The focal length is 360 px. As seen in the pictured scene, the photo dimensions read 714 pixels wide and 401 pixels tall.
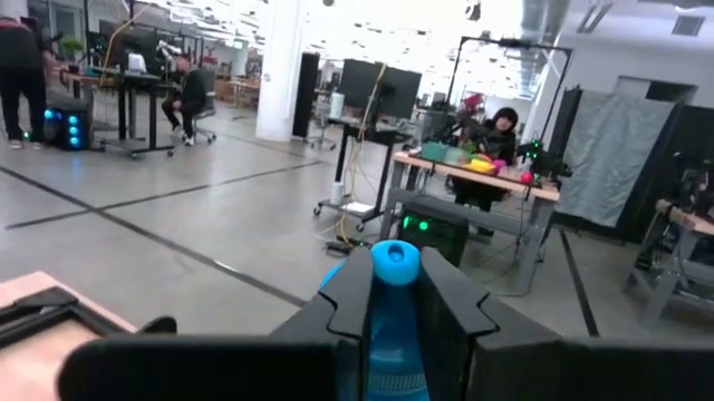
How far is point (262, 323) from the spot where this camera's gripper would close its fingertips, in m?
2.058

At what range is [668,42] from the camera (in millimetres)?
4791

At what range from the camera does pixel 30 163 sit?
12.132 feet

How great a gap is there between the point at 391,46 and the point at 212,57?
2825 mm

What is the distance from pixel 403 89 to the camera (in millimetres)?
3272

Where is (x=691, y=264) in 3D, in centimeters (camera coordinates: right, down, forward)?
(235.0, 44.2, 254.8)

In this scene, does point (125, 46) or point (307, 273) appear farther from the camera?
point (125, 46)

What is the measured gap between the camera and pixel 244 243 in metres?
2.853

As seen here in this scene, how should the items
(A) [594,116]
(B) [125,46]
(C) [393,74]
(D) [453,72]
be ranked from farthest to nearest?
(D) [453,72] → (A) [594,116] → (B) [125,46] → (C) [393,74]

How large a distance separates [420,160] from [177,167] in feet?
9.838

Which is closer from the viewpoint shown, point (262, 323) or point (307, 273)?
point (262, 323)

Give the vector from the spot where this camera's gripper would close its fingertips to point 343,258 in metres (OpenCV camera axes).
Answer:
(-0.128, 0.433, 2.782)

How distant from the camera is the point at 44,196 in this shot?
3.030 m

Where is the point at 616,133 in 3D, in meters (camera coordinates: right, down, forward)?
(3.220, -0.860, 4.497)

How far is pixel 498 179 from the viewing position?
2.616m

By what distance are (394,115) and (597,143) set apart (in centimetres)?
298.9

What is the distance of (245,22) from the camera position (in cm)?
569.1

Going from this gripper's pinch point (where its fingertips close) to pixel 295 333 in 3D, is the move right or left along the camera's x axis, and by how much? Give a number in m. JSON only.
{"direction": "left", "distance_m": 0.021}

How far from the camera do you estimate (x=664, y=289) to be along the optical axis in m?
2.661

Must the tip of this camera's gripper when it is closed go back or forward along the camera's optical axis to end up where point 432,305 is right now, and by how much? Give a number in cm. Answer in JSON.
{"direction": "back", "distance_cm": 2.9}

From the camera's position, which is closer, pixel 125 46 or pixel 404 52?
pixel 125 46

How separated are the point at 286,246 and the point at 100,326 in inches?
92.34

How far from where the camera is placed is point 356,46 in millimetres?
5917

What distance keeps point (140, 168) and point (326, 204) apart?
218.8 centimetres

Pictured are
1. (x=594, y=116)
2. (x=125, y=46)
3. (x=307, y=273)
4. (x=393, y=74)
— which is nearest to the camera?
(x=307, y=273)

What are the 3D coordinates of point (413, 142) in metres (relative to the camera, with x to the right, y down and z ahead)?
(0.505, -0.547, 3.317)

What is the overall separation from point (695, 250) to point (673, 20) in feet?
12.598
